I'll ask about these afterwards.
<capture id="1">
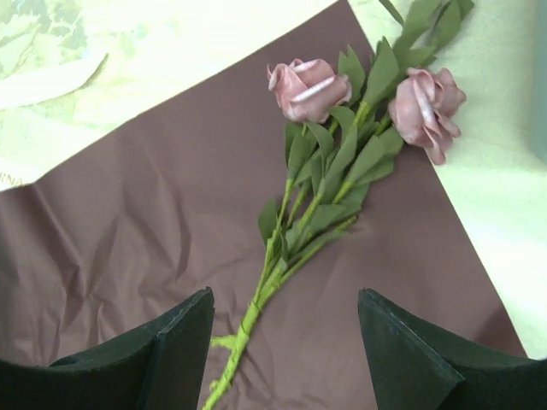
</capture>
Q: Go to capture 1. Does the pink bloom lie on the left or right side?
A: Right.
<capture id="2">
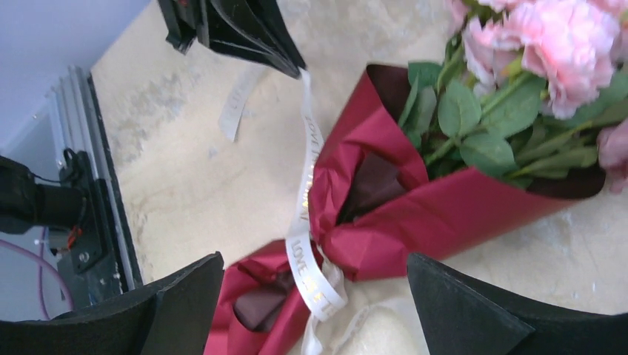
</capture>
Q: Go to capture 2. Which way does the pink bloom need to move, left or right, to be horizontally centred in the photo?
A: Left.
